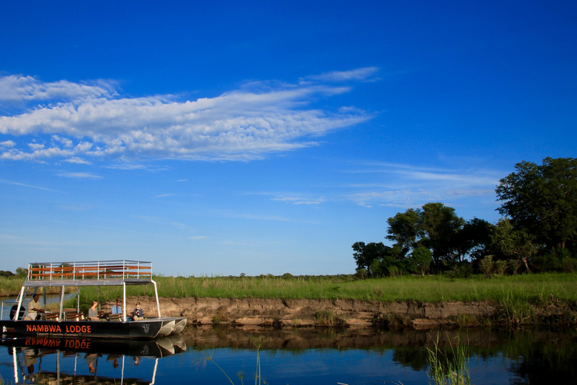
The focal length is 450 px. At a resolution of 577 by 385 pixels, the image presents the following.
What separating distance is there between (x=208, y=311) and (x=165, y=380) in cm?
1442

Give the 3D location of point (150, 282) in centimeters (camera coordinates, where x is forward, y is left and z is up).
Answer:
(2257, 696, -451)

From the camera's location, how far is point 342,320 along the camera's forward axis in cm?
2610

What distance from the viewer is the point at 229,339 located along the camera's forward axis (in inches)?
872

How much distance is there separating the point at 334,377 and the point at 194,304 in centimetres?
1624

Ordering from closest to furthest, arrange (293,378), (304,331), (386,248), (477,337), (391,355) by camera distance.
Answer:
1. (293,378)
2. (391,355)
3. (477,337)
4. (304,331)
5. (386,248)

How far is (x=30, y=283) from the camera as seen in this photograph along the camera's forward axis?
2318 cm

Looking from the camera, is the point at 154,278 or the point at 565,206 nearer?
the point at 154,278

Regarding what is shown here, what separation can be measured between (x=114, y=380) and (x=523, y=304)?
20657mm

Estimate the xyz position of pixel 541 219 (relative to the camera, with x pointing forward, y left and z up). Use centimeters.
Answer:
(4359, -2460, -267)

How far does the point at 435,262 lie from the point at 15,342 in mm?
44562

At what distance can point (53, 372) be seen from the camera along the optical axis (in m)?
15.1

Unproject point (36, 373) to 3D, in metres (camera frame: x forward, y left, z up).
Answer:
(15.00, 8.39, -6.03)

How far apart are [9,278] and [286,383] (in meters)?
61.9

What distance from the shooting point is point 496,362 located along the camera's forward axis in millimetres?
15770

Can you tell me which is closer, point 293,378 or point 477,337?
point 293,378

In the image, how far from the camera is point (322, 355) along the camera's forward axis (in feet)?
58.8

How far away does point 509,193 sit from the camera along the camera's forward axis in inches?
1867

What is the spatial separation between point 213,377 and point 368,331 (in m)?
11.9

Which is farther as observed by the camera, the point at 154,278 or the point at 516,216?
the point at 516,216

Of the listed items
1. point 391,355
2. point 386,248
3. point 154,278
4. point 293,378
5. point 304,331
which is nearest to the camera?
point 293,378

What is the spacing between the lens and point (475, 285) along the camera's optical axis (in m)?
28.7

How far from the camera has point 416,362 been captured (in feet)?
53.3
